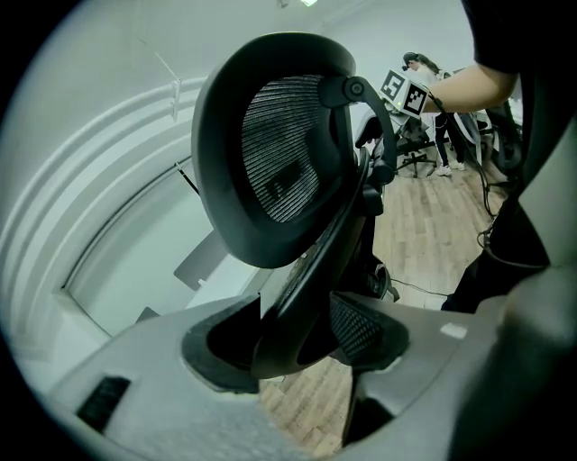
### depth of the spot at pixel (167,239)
about 98.3 cm

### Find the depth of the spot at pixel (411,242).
about 96.7 cm

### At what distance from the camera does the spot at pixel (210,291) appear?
about 79.9 cm

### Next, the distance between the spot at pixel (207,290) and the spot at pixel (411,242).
about 169.3 cm

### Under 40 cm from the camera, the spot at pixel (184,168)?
no

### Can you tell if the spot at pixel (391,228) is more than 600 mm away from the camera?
yes

